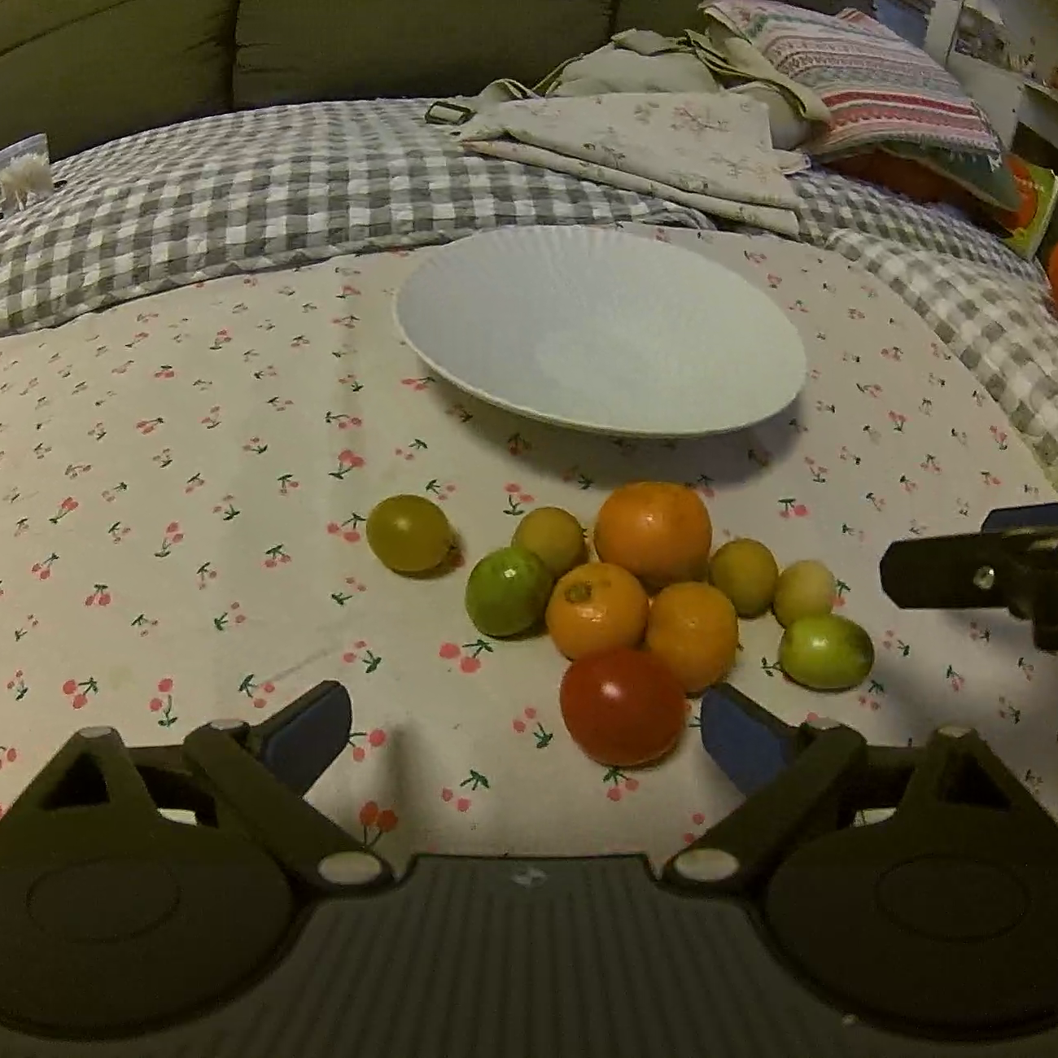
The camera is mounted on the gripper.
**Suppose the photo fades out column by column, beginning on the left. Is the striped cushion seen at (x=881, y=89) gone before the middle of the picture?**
no

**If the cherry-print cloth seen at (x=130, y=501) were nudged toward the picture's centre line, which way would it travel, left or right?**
right

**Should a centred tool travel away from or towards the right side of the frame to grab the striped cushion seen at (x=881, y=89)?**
towards

